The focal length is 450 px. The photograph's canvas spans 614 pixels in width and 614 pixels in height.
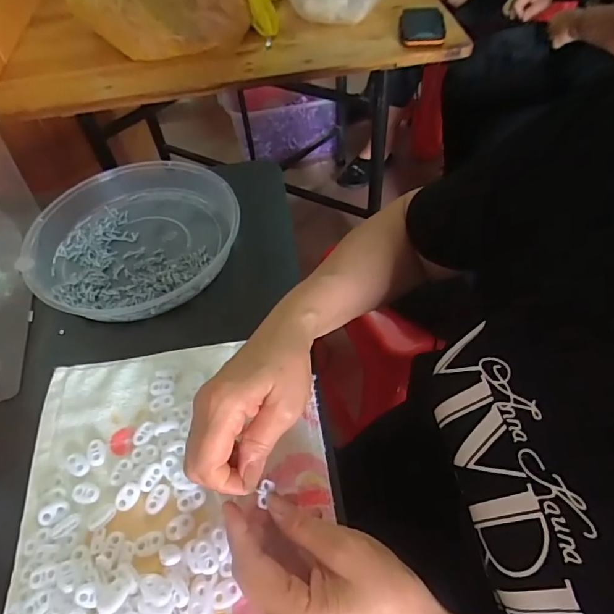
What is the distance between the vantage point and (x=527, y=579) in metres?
0.274

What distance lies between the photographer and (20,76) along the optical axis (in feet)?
2.845

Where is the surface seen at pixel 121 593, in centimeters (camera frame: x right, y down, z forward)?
(-12.3, 19.0, 29.5)

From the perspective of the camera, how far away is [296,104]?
1726 millimetres

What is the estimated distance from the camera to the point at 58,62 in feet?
2.933

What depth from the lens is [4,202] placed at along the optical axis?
537 millimetres

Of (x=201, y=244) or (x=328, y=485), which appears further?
(x=201, y=244)

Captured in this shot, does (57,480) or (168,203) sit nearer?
(57,480)

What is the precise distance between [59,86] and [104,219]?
474 millimetres

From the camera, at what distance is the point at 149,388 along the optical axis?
40.4 cm

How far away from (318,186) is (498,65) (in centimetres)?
85.6

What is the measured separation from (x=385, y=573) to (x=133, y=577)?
6.79 inches

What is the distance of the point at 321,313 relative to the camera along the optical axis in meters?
0.345

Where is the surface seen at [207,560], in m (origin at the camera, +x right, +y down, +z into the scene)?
(-0.069, 0.175, 0.309)

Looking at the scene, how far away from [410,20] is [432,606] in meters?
0.938

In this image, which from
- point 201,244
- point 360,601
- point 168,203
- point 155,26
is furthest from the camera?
point 155,26

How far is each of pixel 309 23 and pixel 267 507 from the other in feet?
2.977

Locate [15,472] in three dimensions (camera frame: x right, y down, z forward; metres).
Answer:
(-0.282, 0.161, 0.430)

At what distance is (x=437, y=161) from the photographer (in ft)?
6.045

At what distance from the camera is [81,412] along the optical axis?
396 mm

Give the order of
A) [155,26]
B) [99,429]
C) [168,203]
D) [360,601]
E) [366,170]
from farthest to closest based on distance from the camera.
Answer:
[366,170]
[155,26]
[168,203]
[99,429]
[360,601]

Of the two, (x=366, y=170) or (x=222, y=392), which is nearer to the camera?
(x=222, y=392)

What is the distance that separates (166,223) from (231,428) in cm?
34.8
